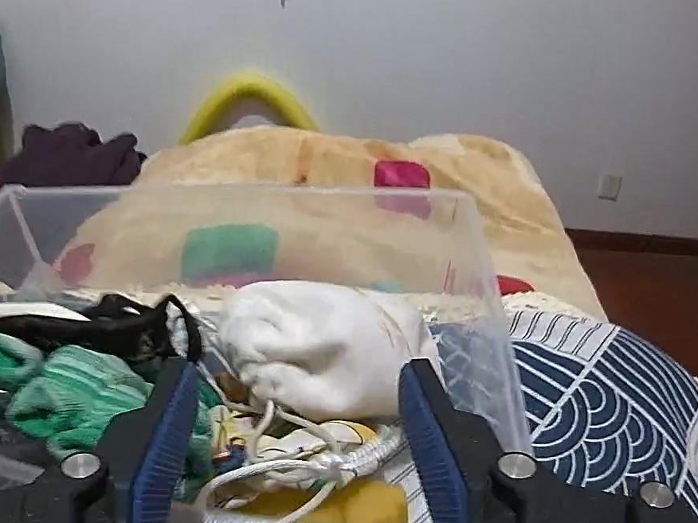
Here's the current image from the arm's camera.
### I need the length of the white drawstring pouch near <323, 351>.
About 8.6 cm.

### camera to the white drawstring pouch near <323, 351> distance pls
About 17.3 cm.

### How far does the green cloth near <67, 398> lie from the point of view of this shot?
About 12.6 cm.

